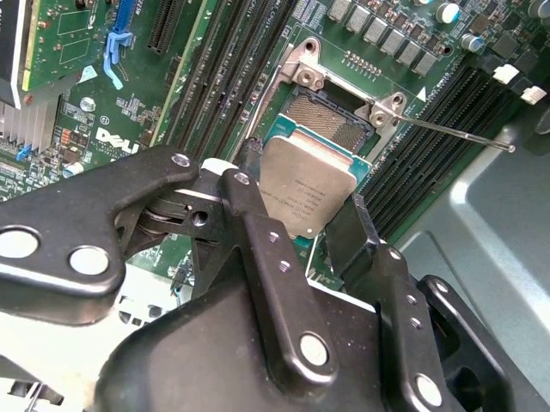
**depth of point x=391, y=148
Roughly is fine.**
20 centimetres.

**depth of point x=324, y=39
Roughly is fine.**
17 centimetres.

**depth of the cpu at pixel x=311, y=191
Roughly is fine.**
15 centimetres.

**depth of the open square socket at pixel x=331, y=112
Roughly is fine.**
19 centimetres.

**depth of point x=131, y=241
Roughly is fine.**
10 centimetres.

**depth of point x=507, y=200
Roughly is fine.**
18 centimetres.

